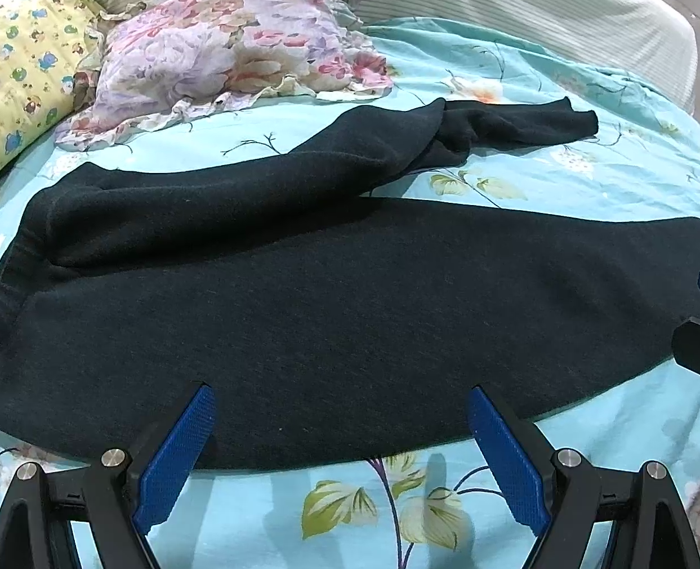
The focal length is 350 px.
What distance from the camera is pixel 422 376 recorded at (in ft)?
0.493

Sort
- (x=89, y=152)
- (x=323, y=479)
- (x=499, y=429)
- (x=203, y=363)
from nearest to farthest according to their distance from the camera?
(x=499, y=429) < (x=323, y=479) < (x=203, y=363) < (x=89, y=152)

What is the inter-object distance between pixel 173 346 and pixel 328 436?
8.8 cm

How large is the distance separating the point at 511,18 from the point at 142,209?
2.038 ft

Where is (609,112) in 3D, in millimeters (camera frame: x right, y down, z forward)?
(429, -285, 401)

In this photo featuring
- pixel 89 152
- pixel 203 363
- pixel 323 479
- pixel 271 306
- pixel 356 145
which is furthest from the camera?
pixel 89 152

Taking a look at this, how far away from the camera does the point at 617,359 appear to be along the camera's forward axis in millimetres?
150

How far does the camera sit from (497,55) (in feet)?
1.374

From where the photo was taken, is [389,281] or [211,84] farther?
[211,84]

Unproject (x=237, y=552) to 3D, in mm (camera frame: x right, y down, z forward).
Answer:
(-43, 105, 101)

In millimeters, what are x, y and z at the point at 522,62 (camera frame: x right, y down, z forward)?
(280, -357, 426)

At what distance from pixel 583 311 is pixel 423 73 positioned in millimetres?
392

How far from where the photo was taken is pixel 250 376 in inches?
5.80

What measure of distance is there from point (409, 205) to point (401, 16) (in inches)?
16.96

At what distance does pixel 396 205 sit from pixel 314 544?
195 millimetres

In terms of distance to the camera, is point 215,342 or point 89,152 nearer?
point 215,342

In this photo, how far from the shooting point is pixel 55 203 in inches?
6.80

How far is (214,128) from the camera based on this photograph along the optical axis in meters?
0.330

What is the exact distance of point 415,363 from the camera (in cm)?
15.4

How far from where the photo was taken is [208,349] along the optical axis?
6.10 inches

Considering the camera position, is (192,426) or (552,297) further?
(552,297)

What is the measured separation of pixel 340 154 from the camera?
0.198 metres

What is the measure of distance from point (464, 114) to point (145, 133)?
35.8cm
